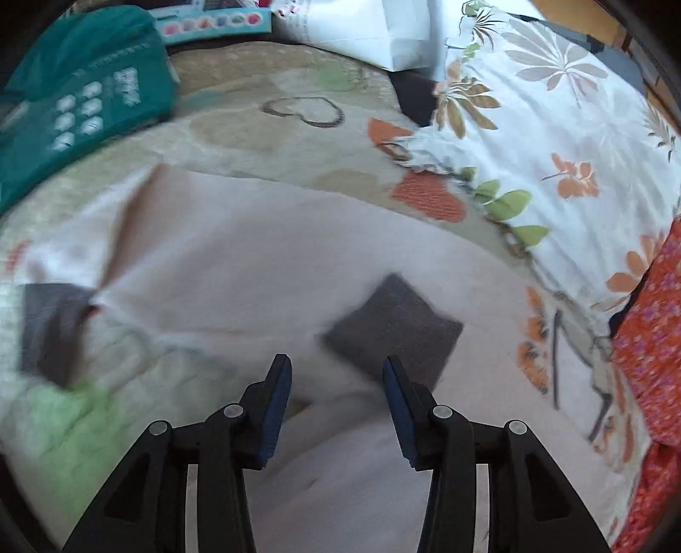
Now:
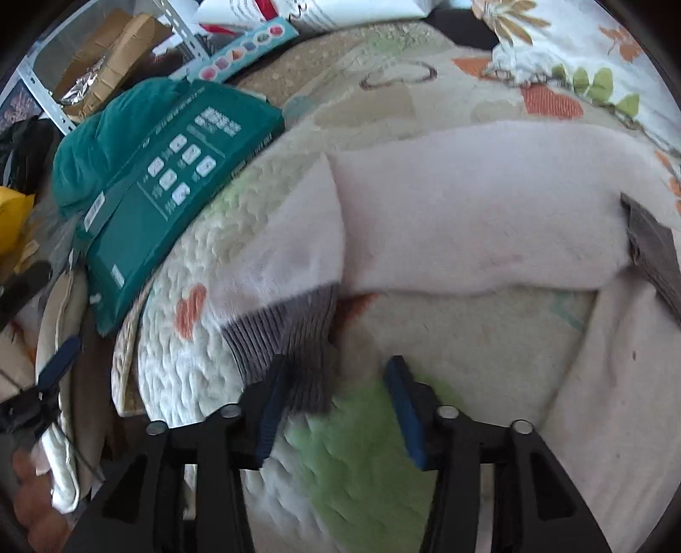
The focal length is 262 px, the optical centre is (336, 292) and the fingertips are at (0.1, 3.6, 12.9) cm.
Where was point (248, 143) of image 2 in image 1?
[128, 120]
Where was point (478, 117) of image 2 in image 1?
[323, 181]
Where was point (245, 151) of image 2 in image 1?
[124, 126]
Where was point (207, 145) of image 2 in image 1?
[107, 103]
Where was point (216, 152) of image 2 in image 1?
[108, 115]
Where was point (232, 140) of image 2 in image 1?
[124, 110]
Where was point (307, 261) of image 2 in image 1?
[85, 259]
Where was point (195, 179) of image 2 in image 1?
[81, 132]
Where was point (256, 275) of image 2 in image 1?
[54, 253]
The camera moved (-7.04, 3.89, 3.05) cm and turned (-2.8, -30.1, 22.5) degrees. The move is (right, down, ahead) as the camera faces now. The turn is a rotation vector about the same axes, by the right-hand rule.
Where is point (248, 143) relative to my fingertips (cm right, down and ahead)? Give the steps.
Same point in image 1: (128, 120)
Lens distortion: too large to triangulate
Depth ≈ 23.1 cm
Right of the camera ≈ -9.2 cm
Down from the camera ≈ -15.6 cm
From the fingertips = (right, down, depth) − fingertips = (-9.2, -15.6, 23.1) − (0.1, 3.6, 12.9) = (-9.3, -19.2, 10.2) cm
Is that point where the fingertips would close? no
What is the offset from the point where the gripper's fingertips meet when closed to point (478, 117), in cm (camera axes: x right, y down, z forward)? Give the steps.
Same point in image 1: (323, 181)
Lens distortion: too large to triangulate
Depth ≈ 17.2 cm
Right of the camera ≈ 12.9 cm
Down from the camera ≈ -16.0 cm
From the fingertips = (right, down, depth) − fingertips = (12.9, -16.0, 17.2) − (0.1, 3.6, 12.9) = (12.8, -19.6, 4.3) cm
Is that point where the fingertips would close? no
